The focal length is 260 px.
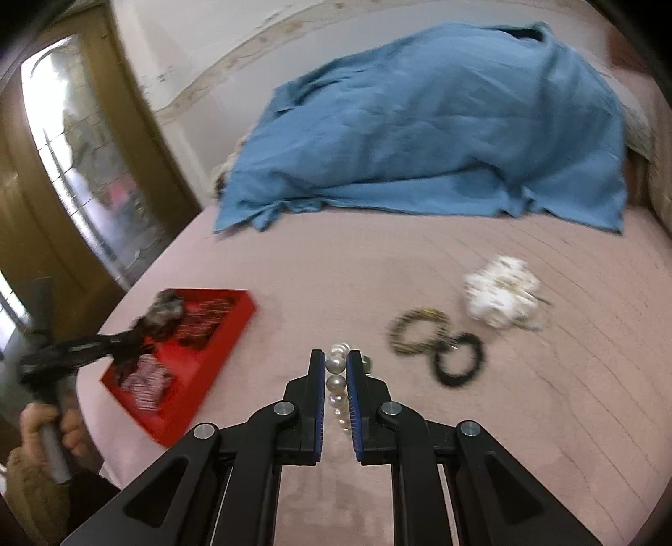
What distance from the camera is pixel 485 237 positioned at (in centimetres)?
31.5

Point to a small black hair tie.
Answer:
(457,363)

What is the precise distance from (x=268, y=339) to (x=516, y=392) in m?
0.275

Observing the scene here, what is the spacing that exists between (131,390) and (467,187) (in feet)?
2.021

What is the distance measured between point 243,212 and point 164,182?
2.443 feet

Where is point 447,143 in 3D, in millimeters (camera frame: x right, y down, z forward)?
(194, -249, 355)

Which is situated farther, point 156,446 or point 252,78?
point 252,78

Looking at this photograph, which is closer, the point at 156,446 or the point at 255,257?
the point at 156,446

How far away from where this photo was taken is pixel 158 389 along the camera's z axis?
0.260 meters

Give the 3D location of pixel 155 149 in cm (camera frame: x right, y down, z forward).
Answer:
(-83.5, -66.9, 87.4)

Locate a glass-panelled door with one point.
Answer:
(84, 167)

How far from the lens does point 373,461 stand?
0.065 metres

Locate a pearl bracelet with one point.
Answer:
(337, 382)

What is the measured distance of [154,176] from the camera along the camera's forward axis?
2.983 ft

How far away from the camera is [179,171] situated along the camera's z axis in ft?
3.297

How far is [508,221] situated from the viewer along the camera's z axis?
0.322 metres

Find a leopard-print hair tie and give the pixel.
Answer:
[415,330]

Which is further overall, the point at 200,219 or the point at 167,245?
the point at 167,245

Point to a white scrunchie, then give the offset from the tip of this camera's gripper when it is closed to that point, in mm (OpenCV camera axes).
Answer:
(499, 294), offset (151, -34, 71)

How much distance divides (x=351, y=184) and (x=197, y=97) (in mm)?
919

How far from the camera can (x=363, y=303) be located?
0.302 metres

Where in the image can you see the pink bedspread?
(546, 420)

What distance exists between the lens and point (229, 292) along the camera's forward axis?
1.146 feet
